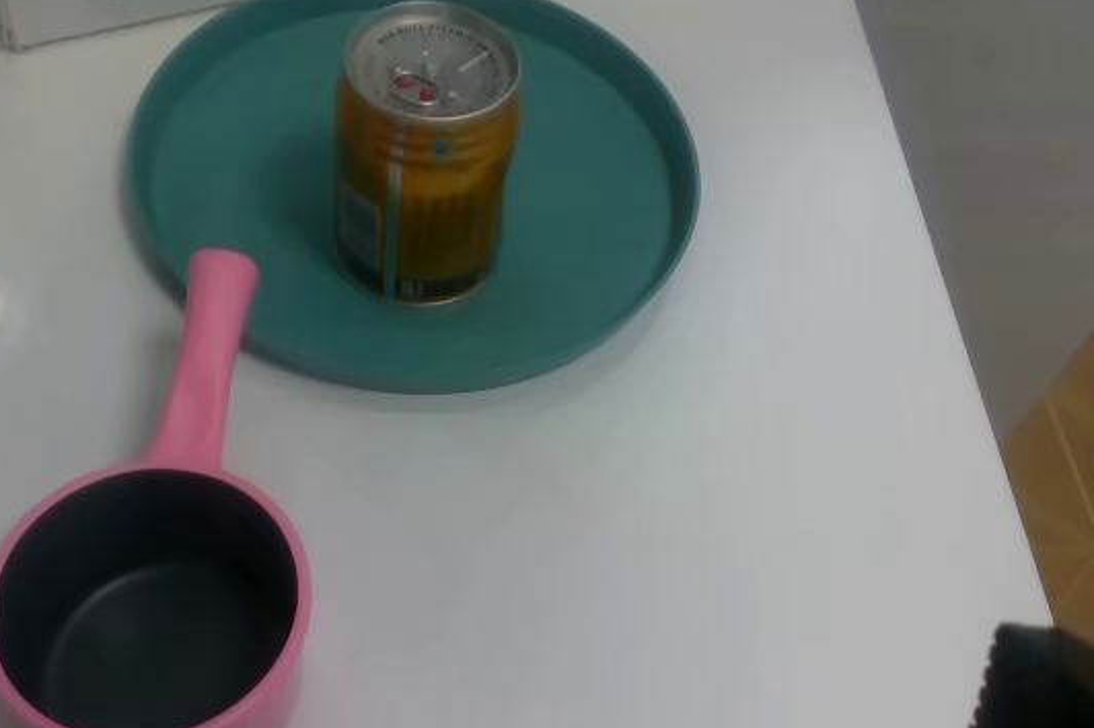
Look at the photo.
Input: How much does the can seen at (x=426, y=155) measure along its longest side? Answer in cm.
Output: 10.7 cm
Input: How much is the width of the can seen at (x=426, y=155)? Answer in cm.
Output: 6.0 cm
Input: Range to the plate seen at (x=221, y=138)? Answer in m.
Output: 0.514 m
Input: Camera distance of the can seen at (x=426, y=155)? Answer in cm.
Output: 40.8 cm
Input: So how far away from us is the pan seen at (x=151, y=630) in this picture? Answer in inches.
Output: 15.1 in
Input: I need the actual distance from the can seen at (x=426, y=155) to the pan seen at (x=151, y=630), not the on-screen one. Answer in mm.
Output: 175 mm
